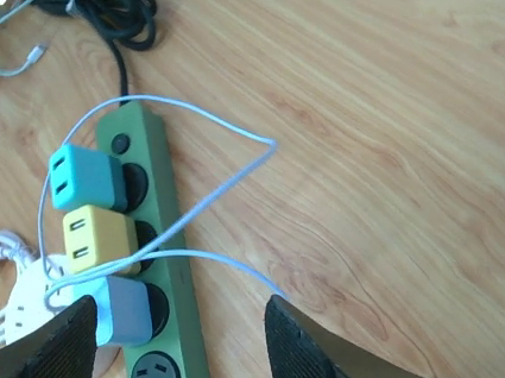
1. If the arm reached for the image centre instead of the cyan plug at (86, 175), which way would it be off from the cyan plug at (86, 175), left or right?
right
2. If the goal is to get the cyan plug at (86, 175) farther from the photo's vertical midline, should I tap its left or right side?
right
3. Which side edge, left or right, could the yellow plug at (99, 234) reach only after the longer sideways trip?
right
